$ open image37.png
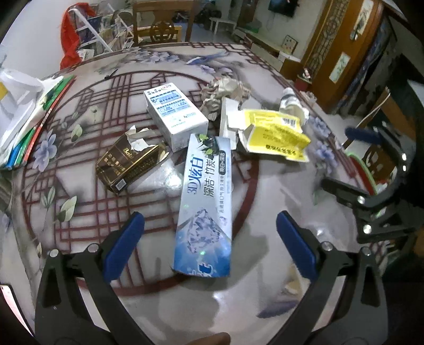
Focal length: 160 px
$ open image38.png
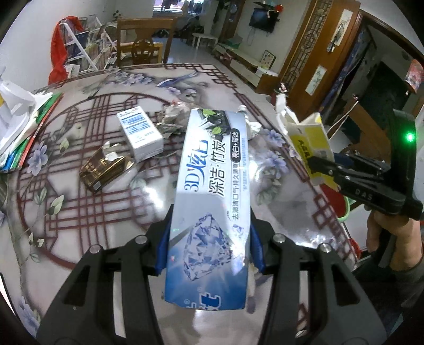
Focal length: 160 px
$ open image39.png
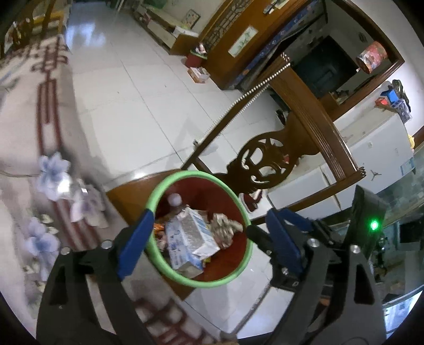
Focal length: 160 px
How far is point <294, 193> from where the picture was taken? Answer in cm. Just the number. 135.8
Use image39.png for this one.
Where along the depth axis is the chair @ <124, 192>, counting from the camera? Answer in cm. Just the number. 46.4
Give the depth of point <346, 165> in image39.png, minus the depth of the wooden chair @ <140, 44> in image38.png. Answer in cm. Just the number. -46.0
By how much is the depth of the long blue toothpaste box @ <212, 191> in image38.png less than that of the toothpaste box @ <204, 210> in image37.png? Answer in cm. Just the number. 4.2
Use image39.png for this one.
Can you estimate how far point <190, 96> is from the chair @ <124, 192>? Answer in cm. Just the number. 142.1
